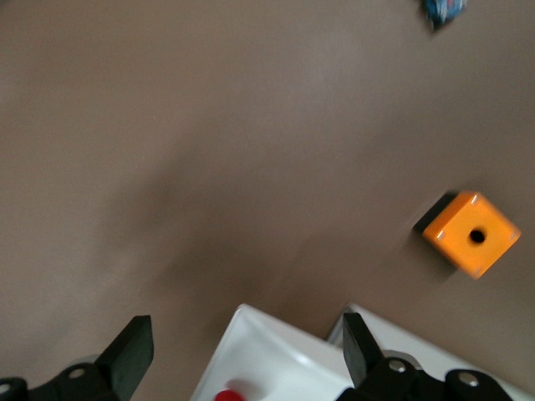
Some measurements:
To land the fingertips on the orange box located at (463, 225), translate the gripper 0.25 m to the right, 0.00 m up and 0.23 m forward.
